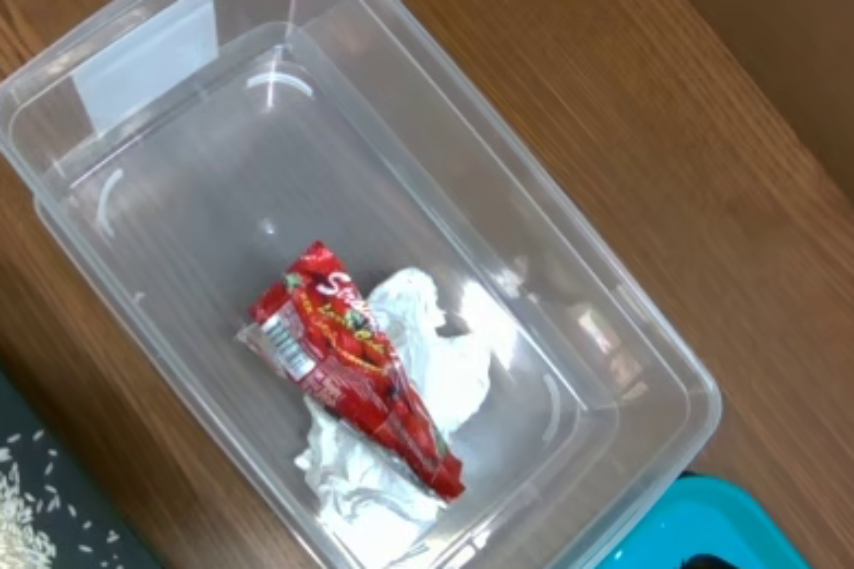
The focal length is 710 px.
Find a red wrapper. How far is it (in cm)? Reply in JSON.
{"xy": [316, 334], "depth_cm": 33.8}
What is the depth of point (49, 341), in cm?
38.3
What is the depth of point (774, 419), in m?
0.443
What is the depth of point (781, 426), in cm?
44.4
